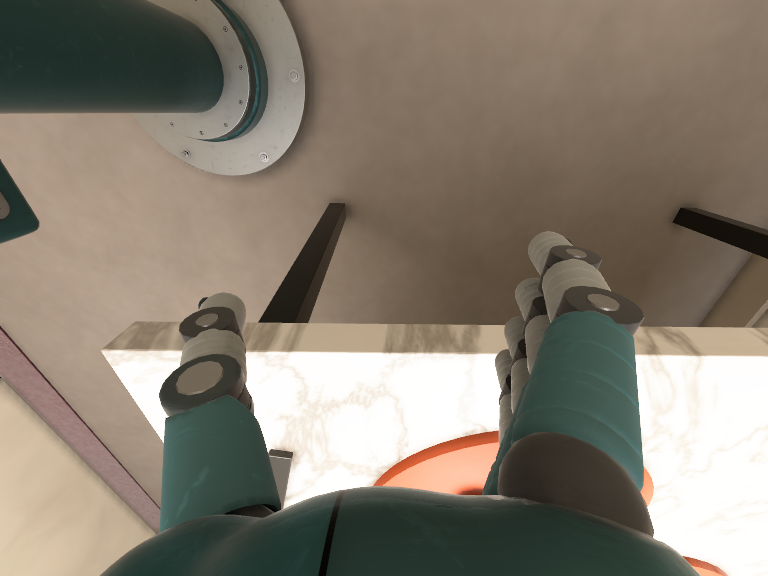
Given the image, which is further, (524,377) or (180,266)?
(180,266)

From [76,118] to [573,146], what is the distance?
139.4 cm

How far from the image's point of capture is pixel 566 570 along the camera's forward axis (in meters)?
0.027

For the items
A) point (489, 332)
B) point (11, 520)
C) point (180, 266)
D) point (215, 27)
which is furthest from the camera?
point (11, 520)

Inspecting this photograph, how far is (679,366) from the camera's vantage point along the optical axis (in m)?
0.248

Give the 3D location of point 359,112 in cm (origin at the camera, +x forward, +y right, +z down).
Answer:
(78.1, -6.7, -47.9)

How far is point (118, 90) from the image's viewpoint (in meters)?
0.401

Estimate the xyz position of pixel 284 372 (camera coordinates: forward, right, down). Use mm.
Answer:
(252, -88, 74)

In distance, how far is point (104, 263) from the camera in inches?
40.21

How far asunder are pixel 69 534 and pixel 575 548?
2.783 meters

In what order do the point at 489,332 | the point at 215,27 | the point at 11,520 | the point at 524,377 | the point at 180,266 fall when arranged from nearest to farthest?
the point at 524,377, the point at 489,332, the point at 215,27, the point at 180,266, the point at 11,520

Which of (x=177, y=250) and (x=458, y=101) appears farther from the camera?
(x=177, y=250)

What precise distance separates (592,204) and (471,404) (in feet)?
3.083

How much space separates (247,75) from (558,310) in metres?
0.800

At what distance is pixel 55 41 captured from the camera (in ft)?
1.006

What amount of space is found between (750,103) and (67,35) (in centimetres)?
142.6

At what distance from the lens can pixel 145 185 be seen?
88.2 cm

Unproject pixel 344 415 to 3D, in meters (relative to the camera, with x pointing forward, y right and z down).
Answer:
(0.284, -0.039, 0.126)

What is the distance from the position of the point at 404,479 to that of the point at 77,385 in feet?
5.979

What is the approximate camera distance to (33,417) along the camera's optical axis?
4.779ft

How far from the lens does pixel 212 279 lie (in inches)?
41.56

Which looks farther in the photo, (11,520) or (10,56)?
(11,520)

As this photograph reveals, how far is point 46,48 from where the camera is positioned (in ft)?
0.985
